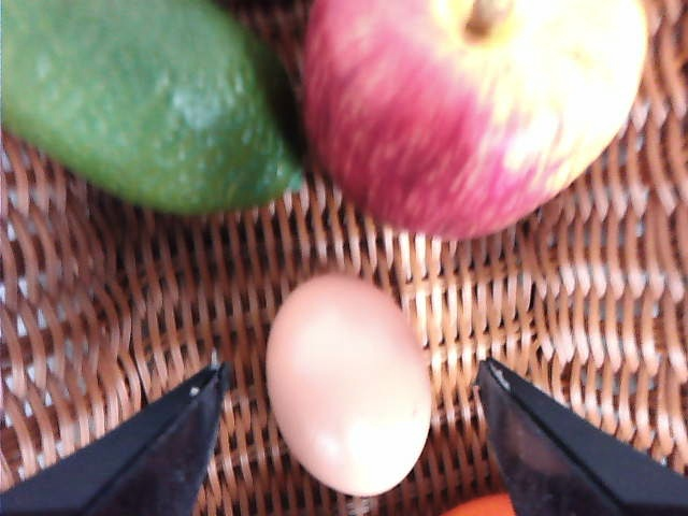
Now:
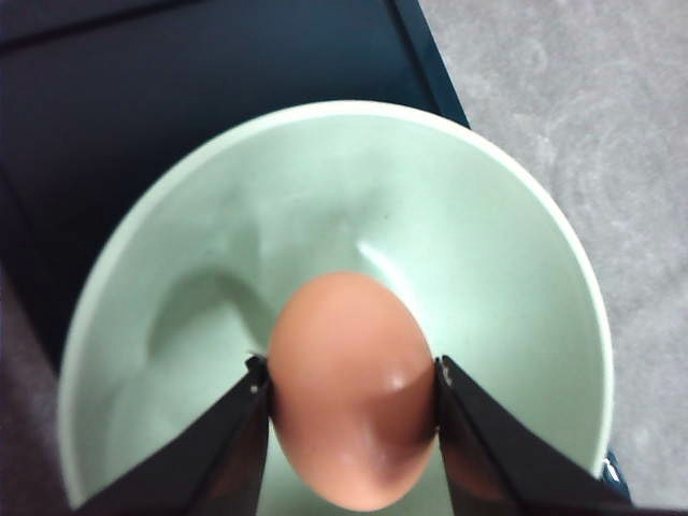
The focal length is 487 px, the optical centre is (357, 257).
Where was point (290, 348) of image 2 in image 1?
moved
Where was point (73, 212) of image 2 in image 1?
out of view
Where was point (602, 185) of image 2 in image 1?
out of view
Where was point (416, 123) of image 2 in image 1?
out of view
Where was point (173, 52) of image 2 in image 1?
out of view
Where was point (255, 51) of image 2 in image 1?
out of view
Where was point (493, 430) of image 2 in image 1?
on the gripper
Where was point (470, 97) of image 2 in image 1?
out of view
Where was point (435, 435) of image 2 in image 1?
on the gripper
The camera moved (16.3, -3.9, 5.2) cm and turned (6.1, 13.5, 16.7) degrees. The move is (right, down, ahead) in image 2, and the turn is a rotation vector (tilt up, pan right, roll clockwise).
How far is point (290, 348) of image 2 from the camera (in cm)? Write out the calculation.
Match in image 1: it moved, so can't triangulate
Depth ≈ 11.2 cm
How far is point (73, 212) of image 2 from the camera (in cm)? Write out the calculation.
Match in image 1: out of view, so can't triangulate
Depth ≈ 14.8 cm
